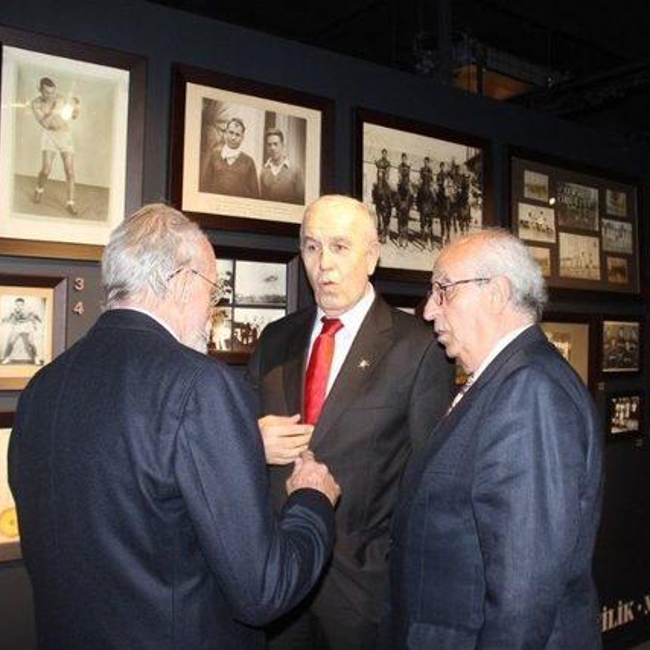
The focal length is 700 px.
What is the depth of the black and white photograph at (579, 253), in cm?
379.9
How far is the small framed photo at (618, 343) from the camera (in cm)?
402.0
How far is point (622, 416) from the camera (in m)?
4.04
